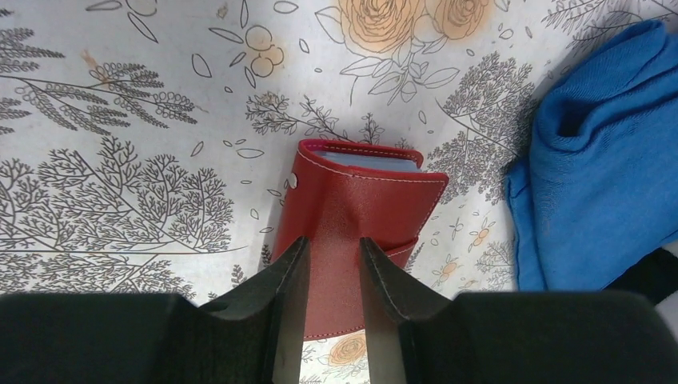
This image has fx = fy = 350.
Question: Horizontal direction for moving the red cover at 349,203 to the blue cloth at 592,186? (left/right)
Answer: right

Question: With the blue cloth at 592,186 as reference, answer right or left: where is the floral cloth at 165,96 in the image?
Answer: left

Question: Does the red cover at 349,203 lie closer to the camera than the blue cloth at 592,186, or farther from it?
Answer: closer

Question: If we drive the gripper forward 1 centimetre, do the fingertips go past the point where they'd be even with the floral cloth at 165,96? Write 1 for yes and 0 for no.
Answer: 0

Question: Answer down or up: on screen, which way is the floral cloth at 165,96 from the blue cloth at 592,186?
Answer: up

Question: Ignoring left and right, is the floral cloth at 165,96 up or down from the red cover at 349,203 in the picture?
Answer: up

